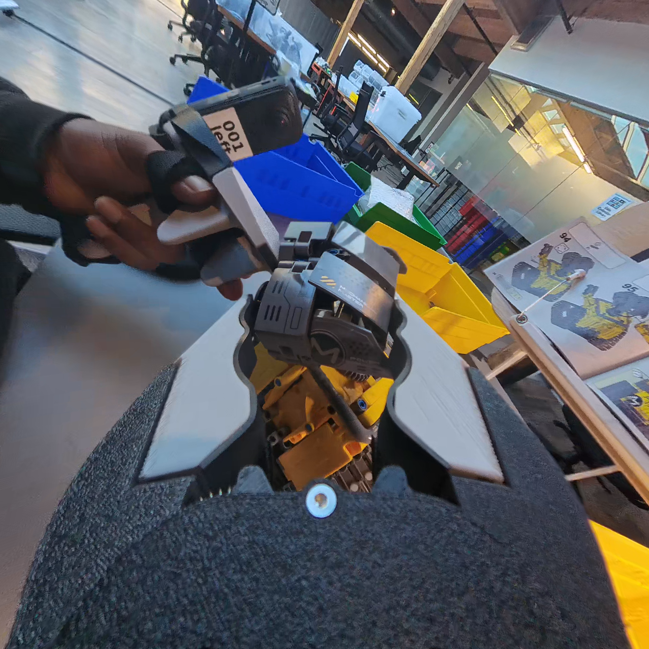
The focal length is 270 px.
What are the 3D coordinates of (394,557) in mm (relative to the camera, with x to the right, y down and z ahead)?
(11, 38, 44)

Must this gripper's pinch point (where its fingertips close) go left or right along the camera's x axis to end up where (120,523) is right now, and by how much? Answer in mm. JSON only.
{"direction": "left", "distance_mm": 39}

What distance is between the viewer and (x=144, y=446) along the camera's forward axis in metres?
0.065

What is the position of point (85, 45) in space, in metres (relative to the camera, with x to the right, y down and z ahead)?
(-1.851, -2.157, 2.108)

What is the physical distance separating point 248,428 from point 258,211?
0.121m

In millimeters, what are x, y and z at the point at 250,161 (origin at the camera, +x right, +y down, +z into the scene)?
(-109, -241, 401)

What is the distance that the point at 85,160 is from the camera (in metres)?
0.172

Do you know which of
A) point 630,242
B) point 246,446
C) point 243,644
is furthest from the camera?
point 630,242

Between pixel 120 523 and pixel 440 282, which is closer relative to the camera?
pixel 120 523

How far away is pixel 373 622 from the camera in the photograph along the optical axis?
3.8 centimetres

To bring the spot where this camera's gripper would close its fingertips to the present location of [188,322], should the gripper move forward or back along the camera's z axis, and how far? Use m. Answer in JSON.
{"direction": "forward", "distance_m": 0.113}

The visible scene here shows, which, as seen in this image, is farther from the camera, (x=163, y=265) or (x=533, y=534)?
(x=163, y=265)

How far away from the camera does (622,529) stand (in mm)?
1900

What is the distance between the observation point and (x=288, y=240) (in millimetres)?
145

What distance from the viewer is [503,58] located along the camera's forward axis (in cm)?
455.5

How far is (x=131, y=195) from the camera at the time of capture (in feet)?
0.596

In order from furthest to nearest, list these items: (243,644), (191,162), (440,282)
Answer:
(440,282) > (191,162) > (243,644)

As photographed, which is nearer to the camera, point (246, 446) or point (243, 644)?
point (243, 644)

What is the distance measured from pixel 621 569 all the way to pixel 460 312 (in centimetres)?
43.7

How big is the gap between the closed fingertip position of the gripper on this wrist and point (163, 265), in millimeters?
212

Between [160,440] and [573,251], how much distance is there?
47.5 cm

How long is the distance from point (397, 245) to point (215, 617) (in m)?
0.569

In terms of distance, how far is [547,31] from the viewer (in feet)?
13.290

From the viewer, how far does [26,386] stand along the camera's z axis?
17.2cm

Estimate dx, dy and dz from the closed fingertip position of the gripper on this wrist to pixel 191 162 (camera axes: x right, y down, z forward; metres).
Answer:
(-0.077, -0.080, 0.005)

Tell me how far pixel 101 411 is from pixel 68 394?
2.3cm

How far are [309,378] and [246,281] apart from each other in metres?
0.226
